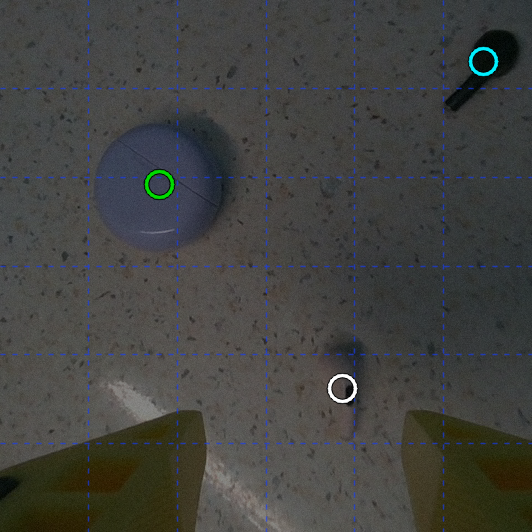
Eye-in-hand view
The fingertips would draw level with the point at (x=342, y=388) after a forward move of 5.5 centimetres.
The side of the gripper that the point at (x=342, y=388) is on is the right.
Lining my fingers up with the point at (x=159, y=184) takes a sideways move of 5.2 centimetres to the left.
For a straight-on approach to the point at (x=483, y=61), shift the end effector 6.6 centimetres to the right and 7.1 centimetres up.
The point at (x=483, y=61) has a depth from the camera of 15.6 centimetres.
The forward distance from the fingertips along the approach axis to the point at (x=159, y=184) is 8.9 centimetres.
